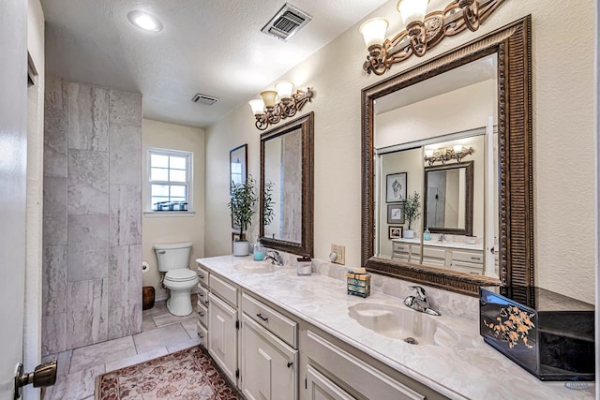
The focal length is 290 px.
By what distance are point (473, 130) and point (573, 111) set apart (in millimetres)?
338

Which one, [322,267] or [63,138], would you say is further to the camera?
[63,138]

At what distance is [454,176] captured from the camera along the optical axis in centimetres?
139

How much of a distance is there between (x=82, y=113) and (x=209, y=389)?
271cm

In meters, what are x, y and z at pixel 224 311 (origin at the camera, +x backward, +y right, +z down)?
(-2.08, -0.54, 0.81)

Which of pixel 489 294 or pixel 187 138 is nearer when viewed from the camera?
pixel 489 294

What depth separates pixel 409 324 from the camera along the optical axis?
134cm

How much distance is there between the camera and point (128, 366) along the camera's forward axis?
2.38 m

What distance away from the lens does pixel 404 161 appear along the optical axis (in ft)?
5.20

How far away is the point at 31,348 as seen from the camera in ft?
5.24

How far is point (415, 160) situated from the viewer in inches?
60.8

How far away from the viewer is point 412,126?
1553 millimetres

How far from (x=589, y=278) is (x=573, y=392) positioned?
41 centimetres

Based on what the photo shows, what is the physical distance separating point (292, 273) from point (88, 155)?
2.30 metres

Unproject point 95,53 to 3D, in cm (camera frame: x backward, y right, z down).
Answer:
(-220, -156, -112)

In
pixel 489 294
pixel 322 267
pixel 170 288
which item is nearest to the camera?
pixel 489 294

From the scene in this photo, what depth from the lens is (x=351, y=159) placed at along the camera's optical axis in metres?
1.86

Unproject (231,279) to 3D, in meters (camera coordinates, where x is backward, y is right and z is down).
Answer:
(-1.97, -0.47, 0.55)

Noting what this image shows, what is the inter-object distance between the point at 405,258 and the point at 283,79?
6.08 feet

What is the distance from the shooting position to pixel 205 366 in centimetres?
235

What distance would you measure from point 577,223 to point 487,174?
349 mm

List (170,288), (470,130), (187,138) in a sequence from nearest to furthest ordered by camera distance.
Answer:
(470,130)
(170,288)
(187,138)

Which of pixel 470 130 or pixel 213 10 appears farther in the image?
pixel 213 10
